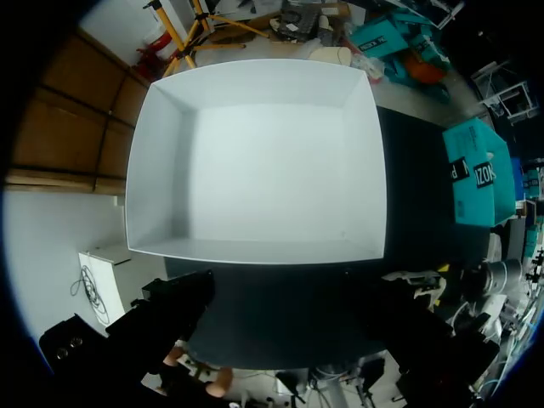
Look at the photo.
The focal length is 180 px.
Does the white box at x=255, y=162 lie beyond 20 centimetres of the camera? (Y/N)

Y

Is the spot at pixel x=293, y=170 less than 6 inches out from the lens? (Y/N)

N

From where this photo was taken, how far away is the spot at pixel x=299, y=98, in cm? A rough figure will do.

31 centimetres

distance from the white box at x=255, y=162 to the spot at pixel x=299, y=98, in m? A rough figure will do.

0.16 metres

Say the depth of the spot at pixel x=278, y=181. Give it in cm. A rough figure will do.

34 centimetres

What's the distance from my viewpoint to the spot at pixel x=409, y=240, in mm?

344 millimetres

